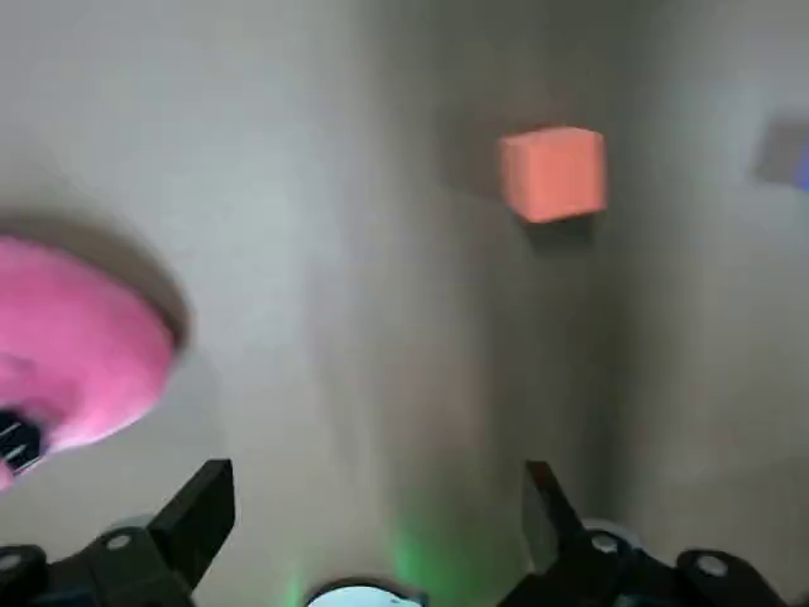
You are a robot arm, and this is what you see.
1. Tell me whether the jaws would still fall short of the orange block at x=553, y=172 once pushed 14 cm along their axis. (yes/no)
yes
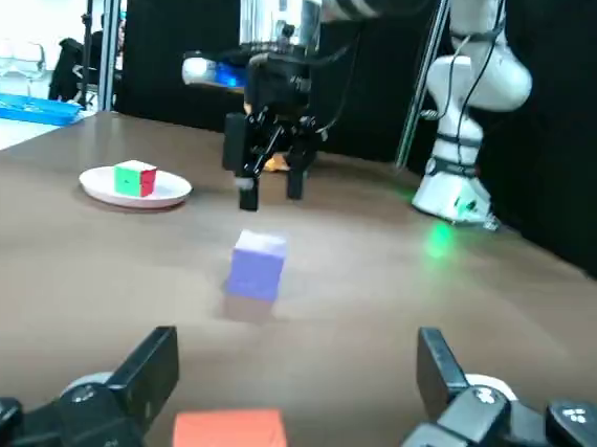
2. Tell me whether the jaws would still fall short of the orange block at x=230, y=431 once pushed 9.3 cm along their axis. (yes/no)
no
